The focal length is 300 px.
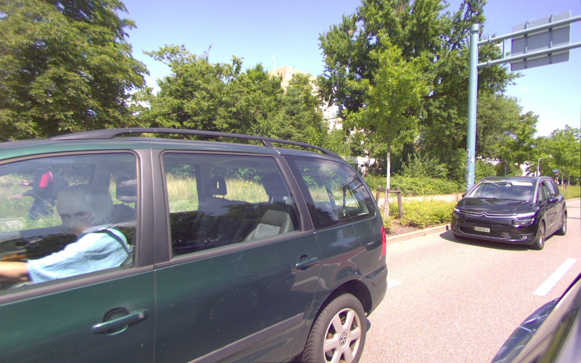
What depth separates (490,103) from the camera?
32.4m

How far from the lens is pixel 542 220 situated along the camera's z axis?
6.58 metres

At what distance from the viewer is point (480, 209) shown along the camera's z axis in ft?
22.7

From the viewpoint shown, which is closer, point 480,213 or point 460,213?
point 480,213

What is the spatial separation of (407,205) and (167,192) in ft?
31.3

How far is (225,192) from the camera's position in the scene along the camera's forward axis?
9.48 feet

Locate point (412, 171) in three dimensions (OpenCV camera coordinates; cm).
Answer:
(961, -50, 2289)

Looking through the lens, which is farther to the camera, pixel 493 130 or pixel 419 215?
pixel 493 130

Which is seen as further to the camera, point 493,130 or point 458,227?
point 493,130

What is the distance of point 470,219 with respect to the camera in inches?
278

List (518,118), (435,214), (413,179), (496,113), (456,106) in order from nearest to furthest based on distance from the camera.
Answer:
(435,214), (413,179), (456,106), (496,113), (518,118)

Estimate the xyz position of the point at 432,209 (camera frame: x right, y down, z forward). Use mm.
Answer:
(4541, 939, 9353)

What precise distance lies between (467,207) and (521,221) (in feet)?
3.45

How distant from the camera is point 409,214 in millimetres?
8687

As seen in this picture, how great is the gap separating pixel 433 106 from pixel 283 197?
892 inches

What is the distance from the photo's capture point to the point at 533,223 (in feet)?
21.3

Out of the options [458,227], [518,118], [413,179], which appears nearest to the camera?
[458,227]

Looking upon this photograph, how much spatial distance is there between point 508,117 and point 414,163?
17.7 m

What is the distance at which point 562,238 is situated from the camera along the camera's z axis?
782 cm

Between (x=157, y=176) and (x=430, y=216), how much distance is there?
9039mm

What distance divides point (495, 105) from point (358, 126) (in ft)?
107

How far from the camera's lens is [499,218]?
21.8ft

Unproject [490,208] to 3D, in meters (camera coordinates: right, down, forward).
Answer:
(4.59, 0.67, 6.76)
